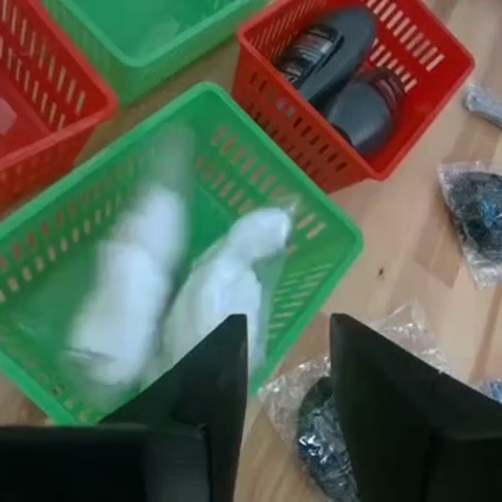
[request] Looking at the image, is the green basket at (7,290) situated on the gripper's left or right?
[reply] left
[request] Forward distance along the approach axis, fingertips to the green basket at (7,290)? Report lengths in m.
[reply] 0.08 metres
